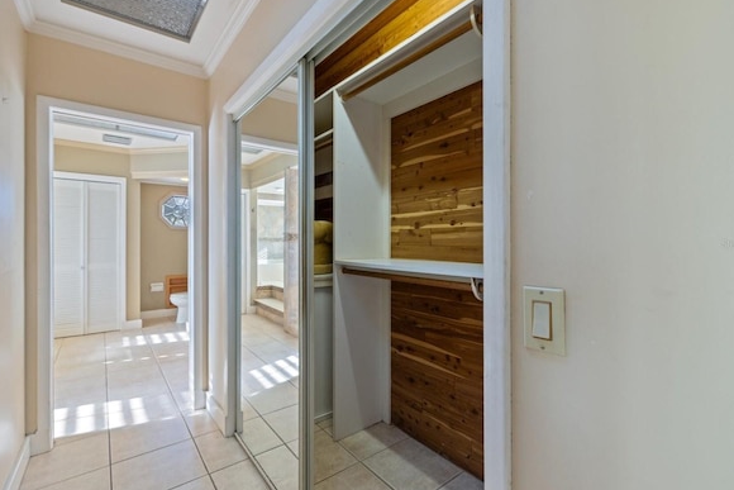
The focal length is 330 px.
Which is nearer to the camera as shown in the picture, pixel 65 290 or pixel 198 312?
pixel 198 312

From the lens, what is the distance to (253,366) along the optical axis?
208 cm

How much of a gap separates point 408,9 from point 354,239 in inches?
49.0

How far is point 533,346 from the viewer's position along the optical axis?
0.66 meters

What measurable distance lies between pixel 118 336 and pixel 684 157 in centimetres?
537

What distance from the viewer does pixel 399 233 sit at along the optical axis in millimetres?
2060

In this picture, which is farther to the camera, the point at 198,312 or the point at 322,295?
the point at 198,312

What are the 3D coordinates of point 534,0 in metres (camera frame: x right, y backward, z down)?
(0.32, -0.65, -0.47)

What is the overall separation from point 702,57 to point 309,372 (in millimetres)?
1475

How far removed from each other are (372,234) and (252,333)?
97cm

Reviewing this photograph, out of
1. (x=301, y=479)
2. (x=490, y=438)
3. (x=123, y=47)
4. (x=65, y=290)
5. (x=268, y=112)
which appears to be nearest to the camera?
(x=490, y=438)

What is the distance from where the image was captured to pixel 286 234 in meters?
1.74

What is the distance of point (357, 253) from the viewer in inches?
78.6

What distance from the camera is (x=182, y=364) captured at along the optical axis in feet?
11.0

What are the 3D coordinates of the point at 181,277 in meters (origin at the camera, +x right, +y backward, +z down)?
(-2.99, -5.35, 0.53)

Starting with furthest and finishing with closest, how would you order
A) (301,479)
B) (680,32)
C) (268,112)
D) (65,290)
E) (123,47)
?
(65,290), (123,47), (268,112), (301,479), (680,32)

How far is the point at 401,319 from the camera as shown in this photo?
2.13 meters

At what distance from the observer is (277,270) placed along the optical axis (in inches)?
74.6

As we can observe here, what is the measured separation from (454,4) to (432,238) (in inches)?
42.9

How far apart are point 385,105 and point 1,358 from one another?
2.34m

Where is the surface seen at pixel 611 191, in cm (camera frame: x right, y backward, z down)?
(41, -56, -9)

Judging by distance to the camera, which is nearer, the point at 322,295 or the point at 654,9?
the point at 654,9

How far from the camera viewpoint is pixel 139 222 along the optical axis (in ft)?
15.7
